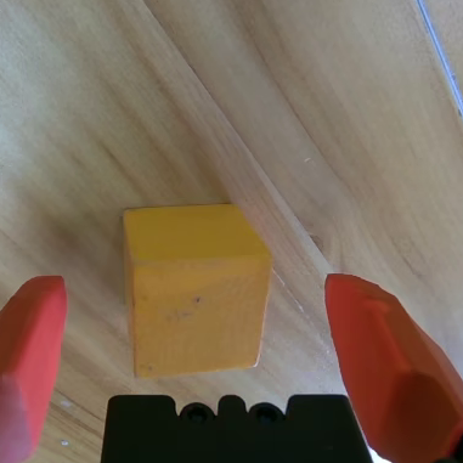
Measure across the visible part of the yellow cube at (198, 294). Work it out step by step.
Physical span ~ 5.3 cm
Edges: (195, 205), (202, 370)
Span in the image = sqrt((202 - 195)**2 + (370 - 205)**2) = 165 px
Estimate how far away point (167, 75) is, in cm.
14.0
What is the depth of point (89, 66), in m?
0.135
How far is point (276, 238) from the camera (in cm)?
17.5
